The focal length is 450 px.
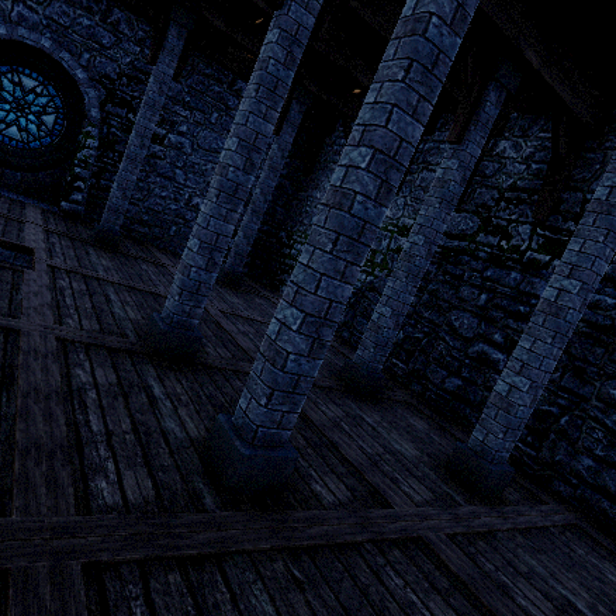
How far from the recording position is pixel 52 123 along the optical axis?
1235cm

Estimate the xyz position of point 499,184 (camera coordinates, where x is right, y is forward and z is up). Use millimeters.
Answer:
(3879, 9123, 2489)

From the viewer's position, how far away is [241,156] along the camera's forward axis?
5.08 metres

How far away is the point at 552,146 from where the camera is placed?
25.1 ft

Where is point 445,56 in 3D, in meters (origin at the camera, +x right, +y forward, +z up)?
(0.93, 3.06, 1.70)

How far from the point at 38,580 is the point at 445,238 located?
9332 mm

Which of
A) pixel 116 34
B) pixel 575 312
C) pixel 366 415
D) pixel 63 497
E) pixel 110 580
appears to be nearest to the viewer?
pixel 110 580

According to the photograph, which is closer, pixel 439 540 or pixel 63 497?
pixel 63 497

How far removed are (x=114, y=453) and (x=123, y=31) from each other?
12.1 m

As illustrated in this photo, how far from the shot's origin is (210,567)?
2.60 m

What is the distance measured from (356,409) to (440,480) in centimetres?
158

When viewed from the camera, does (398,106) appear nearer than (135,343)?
Yes

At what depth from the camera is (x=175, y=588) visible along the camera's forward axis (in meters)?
2.37

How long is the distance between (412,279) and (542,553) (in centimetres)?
395

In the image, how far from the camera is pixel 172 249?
13983mm

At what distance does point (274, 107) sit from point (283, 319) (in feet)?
9.58

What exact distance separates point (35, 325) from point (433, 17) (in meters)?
4.58

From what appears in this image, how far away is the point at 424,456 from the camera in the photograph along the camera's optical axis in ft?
18.9

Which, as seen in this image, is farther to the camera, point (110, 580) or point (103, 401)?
point (103, 401)

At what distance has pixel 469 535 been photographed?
423cm

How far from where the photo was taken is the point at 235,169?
510 centimetres

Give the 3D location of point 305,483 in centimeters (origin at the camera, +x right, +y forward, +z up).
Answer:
(-2, 396, -154)

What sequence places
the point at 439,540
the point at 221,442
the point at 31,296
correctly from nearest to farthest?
the point at 221,442 → the point at 439,540 → the point at 31,296
